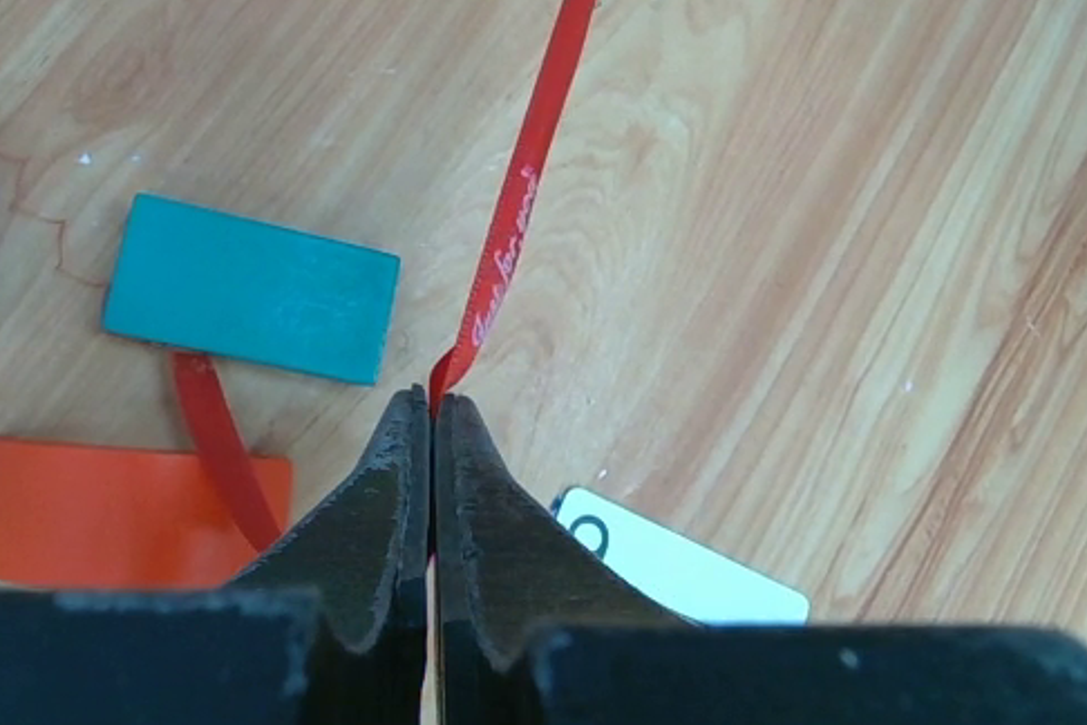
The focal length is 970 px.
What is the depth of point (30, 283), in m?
0.176
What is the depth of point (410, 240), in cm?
19.6
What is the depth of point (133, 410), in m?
0.179
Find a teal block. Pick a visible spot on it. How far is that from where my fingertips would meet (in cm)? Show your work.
Where the fingertips would meet: pixel (435, 415), depth ~ 14.9 cm
Teal block: pixel (233, 287), depth ~ 17.3 cm
Forward = object depth - fingertip depth = 17.3 - 14.9 = 2.4 cm
Right of the fingertips ~ -3.6 cm
Down from the fingertips ~ -2.0 cm
Total distance = sqrt(forward**2 + right**2 + down**2) = sqrt(2.4**2 + (-3.6)**2 + (-2.0)**2) = 4.8 cm
